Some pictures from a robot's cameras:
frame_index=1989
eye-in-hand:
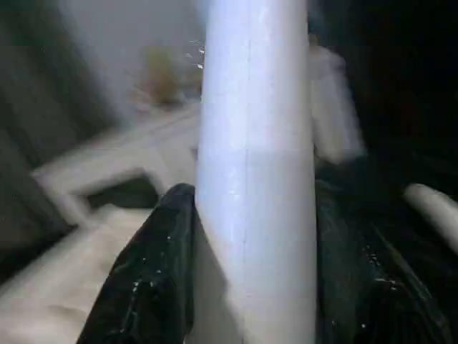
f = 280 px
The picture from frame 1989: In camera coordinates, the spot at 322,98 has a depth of 48.8 centimetres.
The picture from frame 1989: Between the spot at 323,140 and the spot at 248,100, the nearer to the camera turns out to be the spot at 248,100.
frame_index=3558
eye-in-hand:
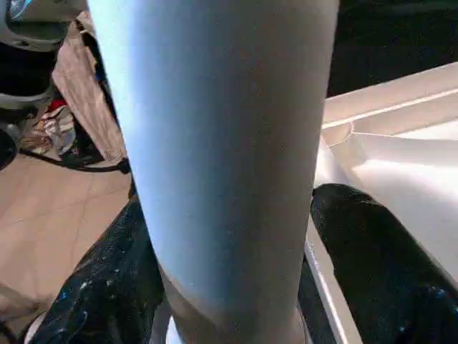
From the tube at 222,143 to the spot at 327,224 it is 5.1 centimetres.
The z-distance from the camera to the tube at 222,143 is 4.5 centimetres.
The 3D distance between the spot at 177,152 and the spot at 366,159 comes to 28.1 centimetres.
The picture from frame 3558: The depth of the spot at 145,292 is 6.5 centimetres.
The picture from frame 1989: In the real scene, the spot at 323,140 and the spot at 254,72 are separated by 45.2 centimetres, point to point.
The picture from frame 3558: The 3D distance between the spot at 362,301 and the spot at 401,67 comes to 43.4 centimetres.
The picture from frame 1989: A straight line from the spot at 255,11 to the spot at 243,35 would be 1.1 centimetres long.
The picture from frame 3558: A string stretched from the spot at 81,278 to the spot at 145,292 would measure 1.5 centimetres.
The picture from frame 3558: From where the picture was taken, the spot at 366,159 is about 28.5 centimetres away.
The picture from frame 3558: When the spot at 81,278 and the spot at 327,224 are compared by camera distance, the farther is the spot at 327,224.
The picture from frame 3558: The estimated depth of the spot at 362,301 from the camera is 6.7 centimetres.
